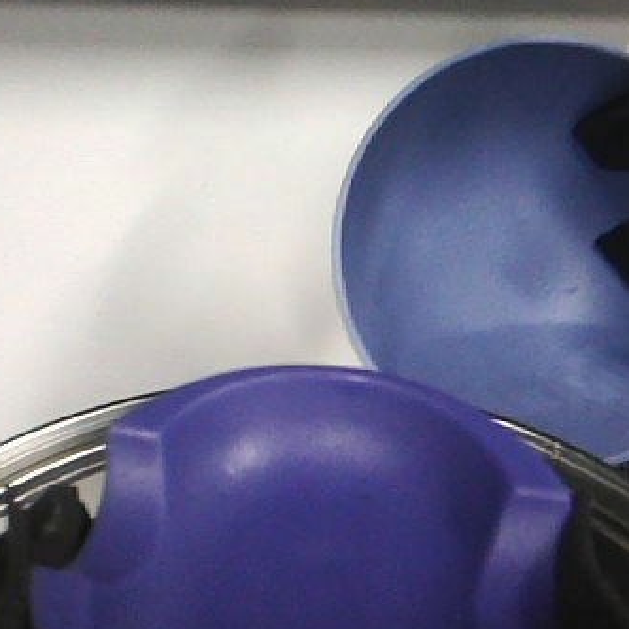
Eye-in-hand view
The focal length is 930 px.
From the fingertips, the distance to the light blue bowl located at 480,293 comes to 0.235 meters.
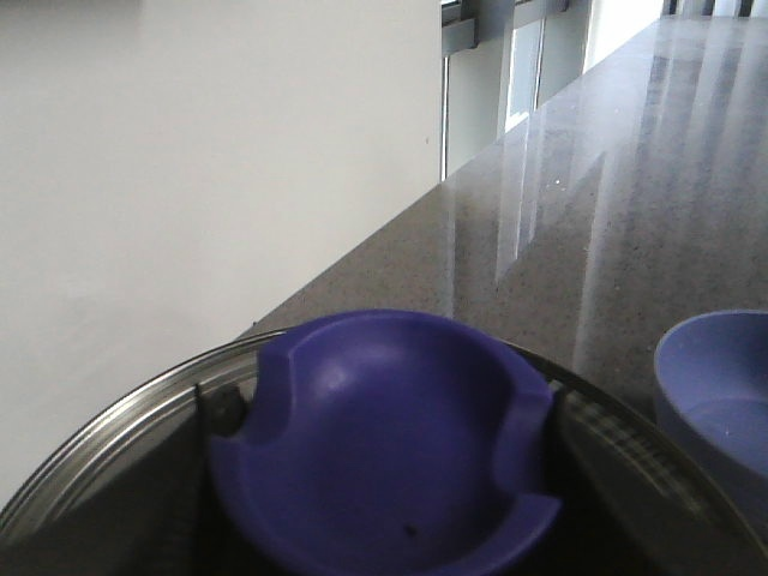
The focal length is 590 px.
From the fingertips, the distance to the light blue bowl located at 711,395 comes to 0.336 meters.
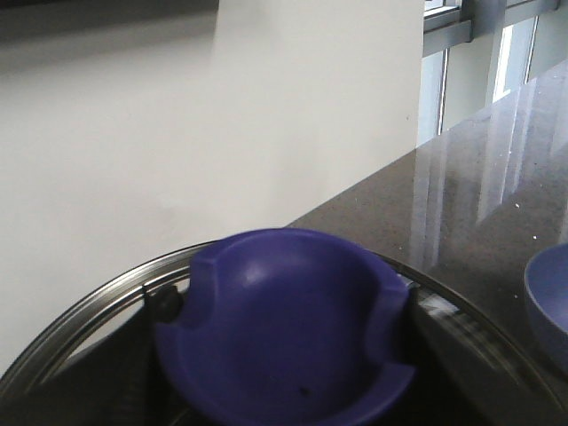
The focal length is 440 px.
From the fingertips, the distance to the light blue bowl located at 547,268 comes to 0.350 meters.
